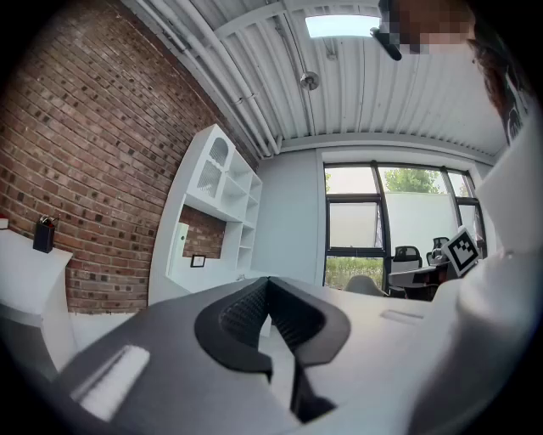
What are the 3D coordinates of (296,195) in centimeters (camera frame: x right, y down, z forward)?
(42.1, -30.5, 190.3)

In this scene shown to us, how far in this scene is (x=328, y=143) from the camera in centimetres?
186.9

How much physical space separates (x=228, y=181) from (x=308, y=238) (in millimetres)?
1208

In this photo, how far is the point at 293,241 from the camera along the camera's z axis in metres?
1.704

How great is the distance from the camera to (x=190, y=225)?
1077 mm

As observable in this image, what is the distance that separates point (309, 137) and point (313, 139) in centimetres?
10.5

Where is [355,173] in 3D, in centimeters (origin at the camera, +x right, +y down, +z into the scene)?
(160.0, -77.5, 202.3)

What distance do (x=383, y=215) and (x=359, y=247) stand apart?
0.670m

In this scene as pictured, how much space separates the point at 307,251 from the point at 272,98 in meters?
2.196

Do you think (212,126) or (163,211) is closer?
(163,211)

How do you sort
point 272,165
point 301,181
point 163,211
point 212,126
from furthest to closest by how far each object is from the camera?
point 272,165
point 301,181
point 212,126
point 163,211

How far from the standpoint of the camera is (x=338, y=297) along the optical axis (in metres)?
0.065

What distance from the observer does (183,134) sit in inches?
36.69

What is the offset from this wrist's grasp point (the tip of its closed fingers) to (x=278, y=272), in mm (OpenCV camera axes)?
(124, 707, 1522)

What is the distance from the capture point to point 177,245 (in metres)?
0.655

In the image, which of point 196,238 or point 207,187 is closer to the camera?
point 207,187

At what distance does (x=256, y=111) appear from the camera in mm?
1320

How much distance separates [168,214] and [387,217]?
2.660 metres

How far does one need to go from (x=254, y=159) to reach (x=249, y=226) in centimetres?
142.6

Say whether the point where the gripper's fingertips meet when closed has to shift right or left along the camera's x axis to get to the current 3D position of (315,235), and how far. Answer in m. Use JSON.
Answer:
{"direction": "right", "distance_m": 0.607}

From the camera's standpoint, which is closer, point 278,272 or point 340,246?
point 278,272

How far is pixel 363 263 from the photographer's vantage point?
1.609m

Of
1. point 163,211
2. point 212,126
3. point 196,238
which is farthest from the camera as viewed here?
point 196,238

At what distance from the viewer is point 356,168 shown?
6.705 feet

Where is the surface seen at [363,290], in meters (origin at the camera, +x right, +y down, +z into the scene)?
(1.120, 0.880, 1.182)

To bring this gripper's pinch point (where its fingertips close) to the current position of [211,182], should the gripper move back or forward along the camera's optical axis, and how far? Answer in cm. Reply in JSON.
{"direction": "forward", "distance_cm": 81.1}

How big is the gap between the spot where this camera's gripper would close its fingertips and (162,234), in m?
0.926
